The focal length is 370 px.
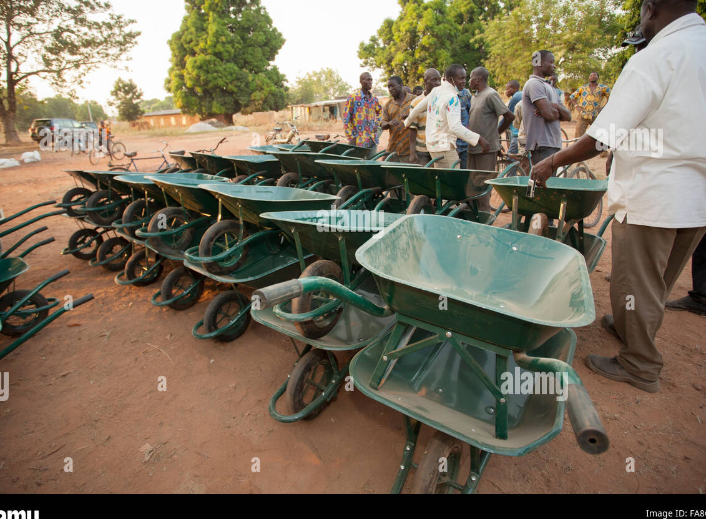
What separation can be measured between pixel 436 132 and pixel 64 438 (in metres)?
4.65

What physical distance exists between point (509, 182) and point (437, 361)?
6.62 feet

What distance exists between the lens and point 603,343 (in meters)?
3.17

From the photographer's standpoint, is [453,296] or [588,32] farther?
[588,32]

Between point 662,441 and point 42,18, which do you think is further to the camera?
point 42,18

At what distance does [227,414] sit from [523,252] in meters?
2.23

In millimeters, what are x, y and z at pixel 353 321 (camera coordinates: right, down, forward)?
(4, 447, 2719)

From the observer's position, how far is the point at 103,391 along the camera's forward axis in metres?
2.89

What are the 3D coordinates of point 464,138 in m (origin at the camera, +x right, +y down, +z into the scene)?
(1.29, -1.41, 4.30)

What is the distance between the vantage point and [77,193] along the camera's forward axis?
4944 mm

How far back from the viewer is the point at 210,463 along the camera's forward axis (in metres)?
2.26

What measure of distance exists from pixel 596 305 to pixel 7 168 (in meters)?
18.7

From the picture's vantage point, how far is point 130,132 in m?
35.4

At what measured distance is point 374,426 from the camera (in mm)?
2479

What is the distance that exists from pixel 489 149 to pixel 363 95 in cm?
271

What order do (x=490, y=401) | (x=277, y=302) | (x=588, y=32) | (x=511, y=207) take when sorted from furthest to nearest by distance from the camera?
(x=588, y=32) → (x=511, y=207) → (x=490, y=401) → (x=277, y=302)

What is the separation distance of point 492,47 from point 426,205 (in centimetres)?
2321

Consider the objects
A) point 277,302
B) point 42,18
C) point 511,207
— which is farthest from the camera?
point 42,18

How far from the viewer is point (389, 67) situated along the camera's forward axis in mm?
27003

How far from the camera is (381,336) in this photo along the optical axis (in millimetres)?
2080

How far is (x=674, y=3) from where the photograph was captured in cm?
208

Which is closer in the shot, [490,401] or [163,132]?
[490,401]

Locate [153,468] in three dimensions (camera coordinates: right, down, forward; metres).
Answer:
(-1.20, 1.25, 2.25)
